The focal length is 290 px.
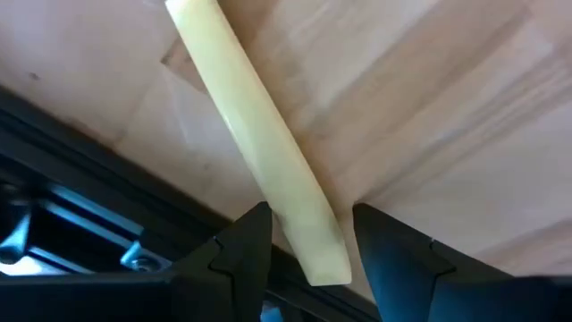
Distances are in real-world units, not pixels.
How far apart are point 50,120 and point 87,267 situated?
5.7 centimetres

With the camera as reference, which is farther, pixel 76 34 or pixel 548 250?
pixel 548 250

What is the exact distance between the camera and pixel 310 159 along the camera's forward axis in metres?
0.09

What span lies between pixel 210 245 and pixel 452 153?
71 millimetres

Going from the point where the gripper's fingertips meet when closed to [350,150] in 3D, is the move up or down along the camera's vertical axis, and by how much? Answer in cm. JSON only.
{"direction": "up", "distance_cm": 2.3}

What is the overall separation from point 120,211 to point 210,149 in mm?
37

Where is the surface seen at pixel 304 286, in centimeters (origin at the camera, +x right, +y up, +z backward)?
(0.6, -5.0, -11.8)

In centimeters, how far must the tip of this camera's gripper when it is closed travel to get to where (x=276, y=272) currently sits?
2.8

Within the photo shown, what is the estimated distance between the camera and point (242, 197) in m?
0.11

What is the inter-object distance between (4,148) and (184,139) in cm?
5.3

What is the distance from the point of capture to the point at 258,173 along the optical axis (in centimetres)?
8.6

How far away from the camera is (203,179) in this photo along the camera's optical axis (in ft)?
0.34

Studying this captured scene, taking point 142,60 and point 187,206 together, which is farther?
point 187,206

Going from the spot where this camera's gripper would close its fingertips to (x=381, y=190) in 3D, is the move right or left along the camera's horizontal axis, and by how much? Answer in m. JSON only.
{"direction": "right", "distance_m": 0.020}

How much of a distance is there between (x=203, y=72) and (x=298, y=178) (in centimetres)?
3.9

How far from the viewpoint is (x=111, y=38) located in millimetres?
76

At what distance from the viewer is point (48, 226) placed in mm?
104

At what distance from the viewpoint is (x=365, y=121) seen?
3.13 inches

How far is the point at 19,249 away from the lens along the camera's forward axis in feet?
0.35

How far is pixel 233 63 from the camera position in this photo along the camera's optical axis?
70 millimetres

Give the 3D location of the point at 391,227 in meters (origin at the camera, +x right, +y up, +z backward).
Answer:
(0.029, -0.018, -0.082)

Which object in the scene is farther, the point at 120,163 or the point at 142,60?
the point at 120,163

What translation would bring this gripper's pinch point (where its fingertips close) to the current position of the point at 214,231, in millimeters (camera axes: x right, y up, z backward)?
(-39, -7, -1)

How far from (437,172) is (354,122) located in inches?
1.20

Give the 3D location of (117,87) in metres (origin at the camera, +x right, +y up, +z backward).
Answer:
(-0.051, 0.023, -0.085)
